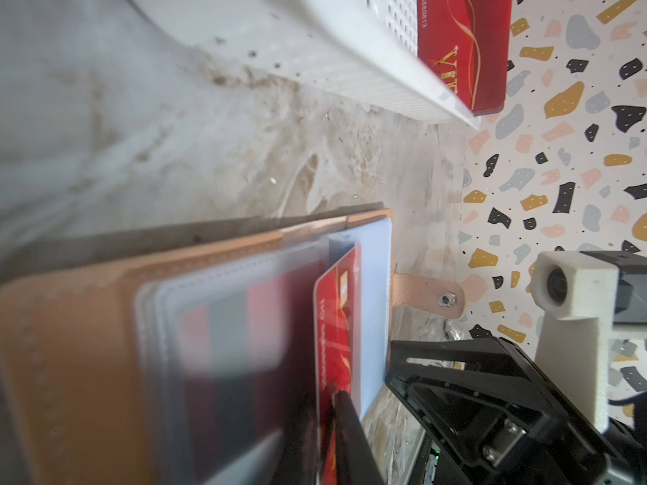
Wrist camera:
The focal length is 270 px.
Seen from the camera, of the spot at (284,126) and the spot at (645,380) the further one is the spot at (645,380).
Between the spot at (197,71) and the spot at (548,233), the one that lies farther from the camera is the spot at (548,233).
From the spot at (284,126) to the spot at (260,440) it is 87 mm.
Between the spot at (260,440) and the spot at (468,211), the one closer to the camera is the spot at (260,440).
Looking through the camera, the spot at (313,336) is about 93 mm away.
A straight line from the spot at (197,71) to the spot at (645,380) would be 771 mm long.
